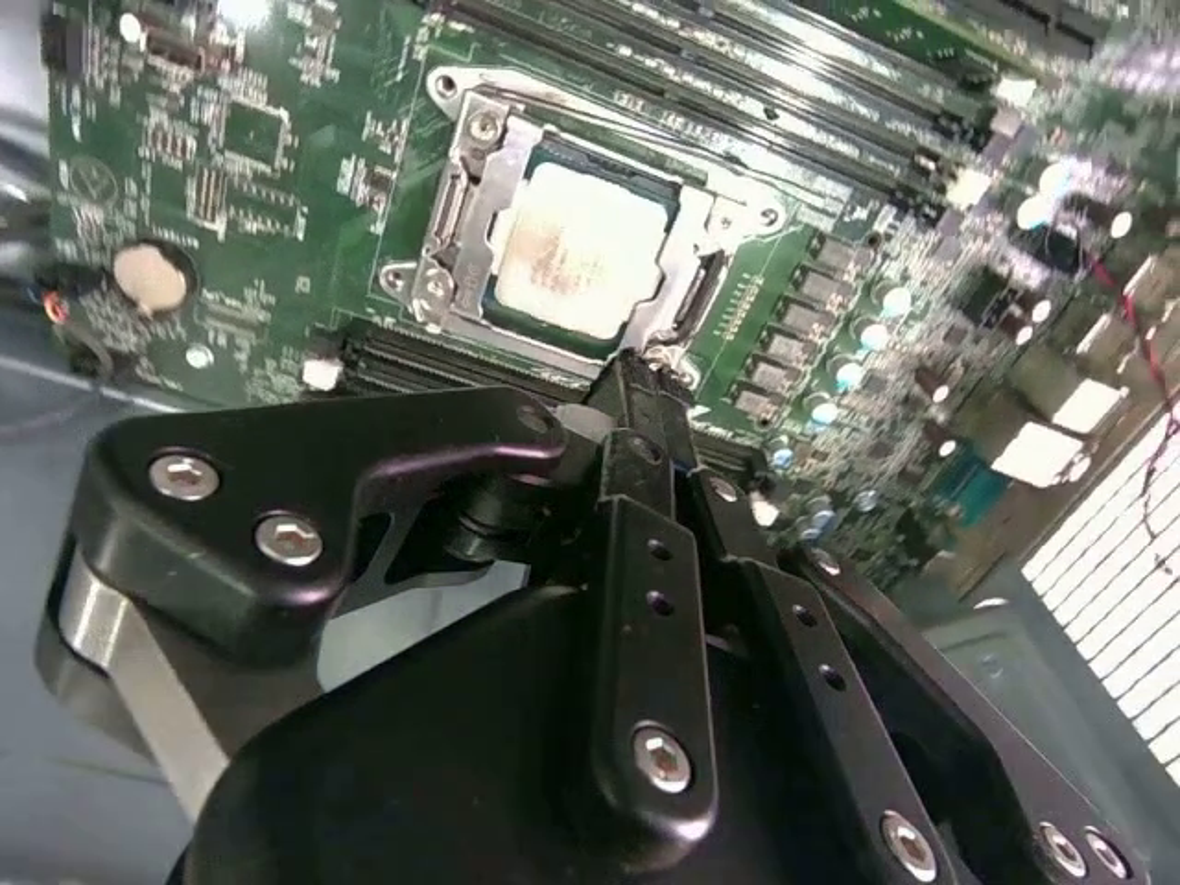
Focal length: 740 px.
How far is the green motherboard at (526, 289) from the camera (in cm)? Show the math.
Physical size ≈ 29.7 cm
Endpoints: (89, 289), (1101, 289)
Size in the image = 1101 - 89 = 1012 px
Depth = focal length * physical size / size in the image = 740 * 29.7 / 1012 = 21.7 cm
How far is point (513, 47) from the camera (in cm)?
18.1
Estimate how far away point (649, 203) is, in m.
0.196
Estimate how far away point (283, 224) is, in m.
0.206
